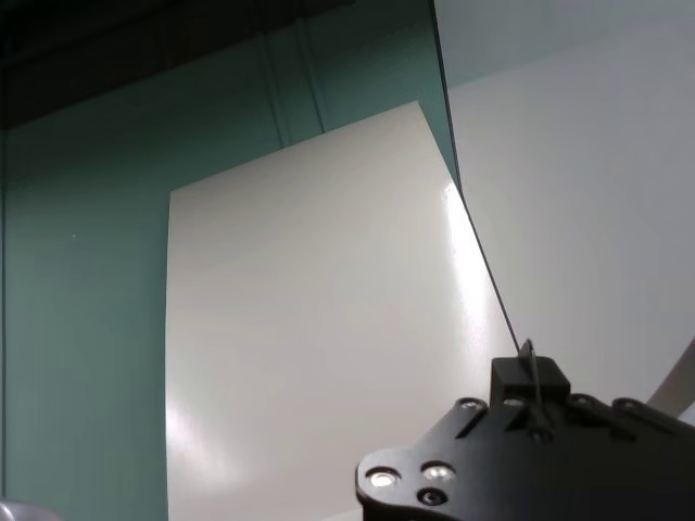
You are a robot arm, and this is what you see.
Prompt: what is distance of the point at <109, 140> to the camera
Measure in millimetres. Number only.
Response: 2217

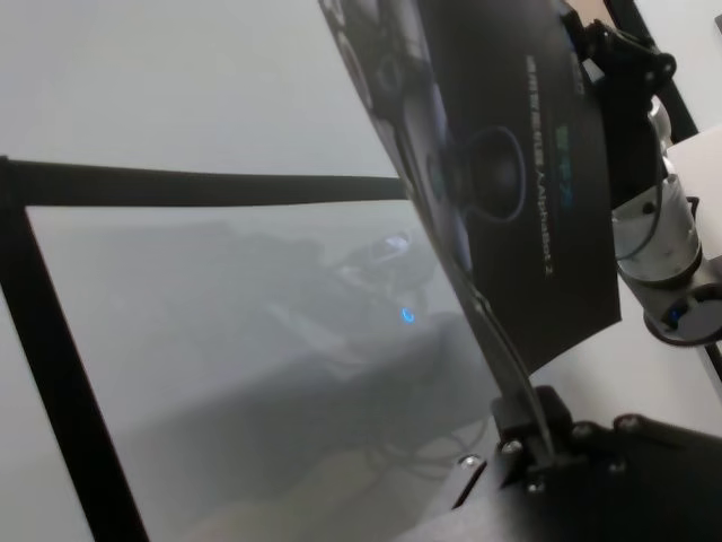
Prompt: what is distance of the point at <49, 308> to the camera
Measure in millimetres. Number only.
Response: 207

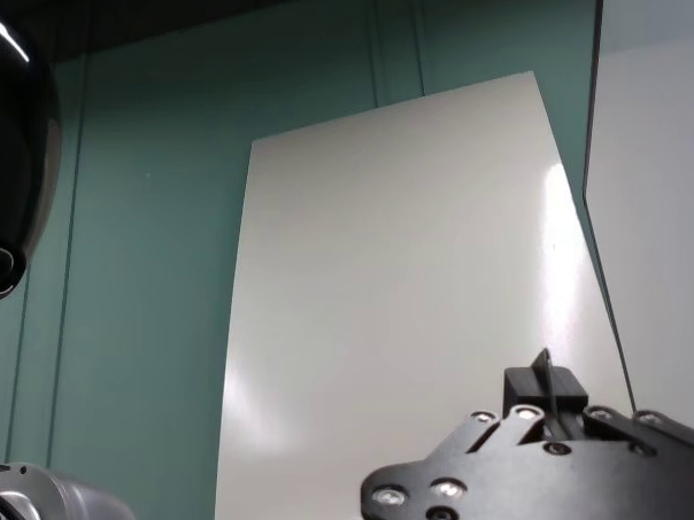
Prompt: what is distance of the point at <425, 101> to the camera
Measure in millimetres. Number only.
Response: 1900

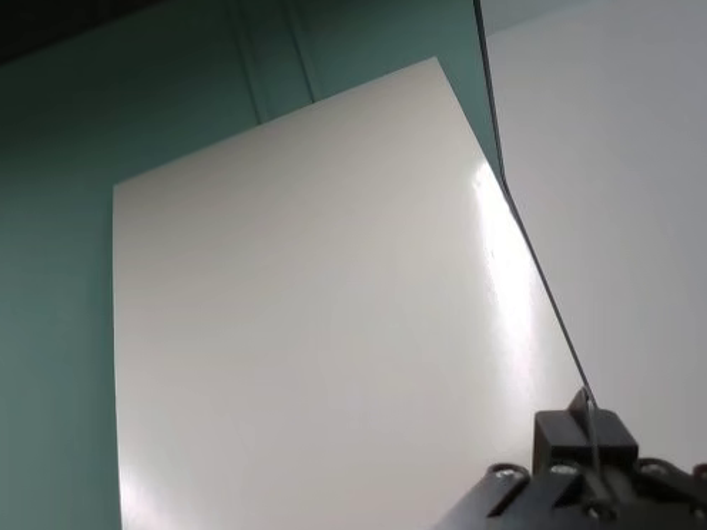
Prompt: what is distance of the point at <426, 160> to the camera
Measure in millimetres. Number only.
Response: 1774

